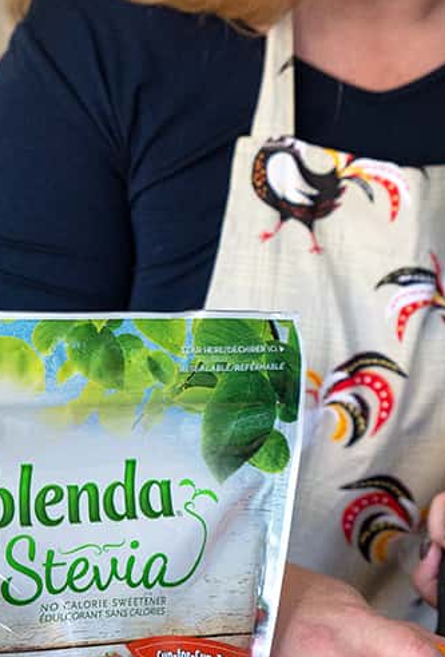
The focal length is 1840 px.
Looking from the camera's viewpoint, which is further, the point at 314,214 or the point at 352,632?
the point at 314,214

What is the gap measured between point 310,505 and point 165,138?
0.30m

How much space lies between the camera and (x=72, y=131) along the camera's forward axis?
4.59 feet

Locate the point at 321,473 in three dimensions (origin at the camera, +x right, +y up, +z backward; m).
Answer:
(0.07, -0.11, -1.40)

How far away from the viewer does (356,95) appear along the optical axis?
4.78ft

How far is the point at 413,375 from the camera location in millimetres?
1424

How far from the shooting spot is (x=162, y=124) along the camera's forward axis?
4.65ft

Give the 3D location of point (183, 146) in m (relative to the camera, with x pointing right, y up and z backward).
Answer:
(-0.03, 0.14, -1.42)

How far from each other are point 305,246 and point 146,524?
61 centimetres

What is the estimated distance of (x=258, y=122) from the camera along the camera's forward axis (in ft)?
4.67

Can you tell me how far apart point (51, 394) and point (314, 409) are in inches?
24.1

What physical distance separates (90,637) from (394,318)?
0.64 metres

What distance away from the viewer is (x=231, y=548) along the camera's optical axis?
2.81 ft

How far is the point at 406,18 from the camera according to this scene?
1.51 m

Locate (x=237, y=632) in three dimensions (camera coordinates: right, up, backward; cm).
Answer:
(1, -14, -86)

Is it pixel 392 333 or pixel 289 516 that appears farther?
pixel 392 333

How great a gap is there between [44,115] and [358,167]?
0.80 ft

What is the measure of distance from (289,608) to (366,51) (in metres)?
0.66

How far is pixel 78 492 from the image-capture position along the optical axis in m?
0.81

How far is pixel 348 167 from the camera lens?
142 cm
